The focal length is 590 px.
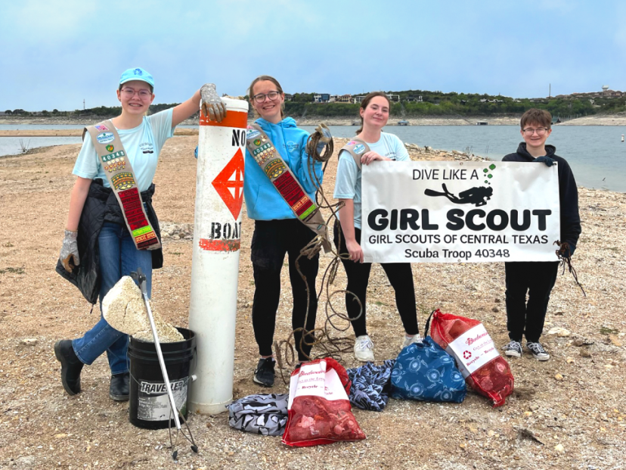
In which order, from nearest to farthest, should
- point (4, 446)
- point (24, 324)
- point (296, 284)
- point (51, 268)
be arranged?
point (4, 446), point (296, 284), point (24, 324), point (51, 268)

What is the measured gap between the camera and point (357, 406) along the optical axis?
415 cm

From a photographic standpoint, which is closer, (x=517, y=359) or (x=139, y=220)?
(x=139, y=220)

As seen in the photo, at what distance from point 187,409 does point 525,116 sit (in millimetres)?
3563

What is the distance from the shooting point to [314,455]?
11.7ft

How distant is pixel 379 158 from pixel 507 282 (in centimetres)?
171

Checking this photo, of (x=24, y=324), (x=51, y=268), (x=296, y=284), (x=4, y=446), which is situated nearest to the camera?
(x=4, y=446)

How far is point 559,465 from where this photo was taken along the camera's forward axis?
11.4 ft

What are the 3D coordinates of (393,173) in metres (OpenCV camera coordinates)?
(0.68, -0.52, 4.94)

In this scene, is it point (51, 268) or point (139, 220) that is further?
point (51, 268)

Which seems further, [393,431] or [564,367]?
[564,367]

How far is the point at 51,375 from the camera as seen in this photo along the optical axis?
4.72 meters

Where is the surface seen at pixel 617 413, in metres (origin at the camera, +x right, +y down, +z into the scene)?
(2.13, 1.25, 4.09)

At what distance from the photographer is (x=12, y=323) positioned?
5903 millimetres

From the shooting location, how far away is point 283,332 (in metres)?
5.77

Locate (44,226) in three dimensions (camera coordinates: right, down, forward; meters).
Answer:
(-4.98, -0.16, 10.97)

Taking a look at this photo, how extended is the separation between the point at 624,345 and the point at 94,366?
4.72m

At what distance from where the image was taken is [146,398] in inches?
146

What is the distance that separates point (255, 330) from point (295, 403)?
2.86 ft

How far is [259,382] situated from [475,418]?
1.61m

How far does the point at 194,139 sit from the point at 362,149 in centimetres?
2623

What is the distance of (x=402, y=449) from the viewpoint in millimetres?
3607

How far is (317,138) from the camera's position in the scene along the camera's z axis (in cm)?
405
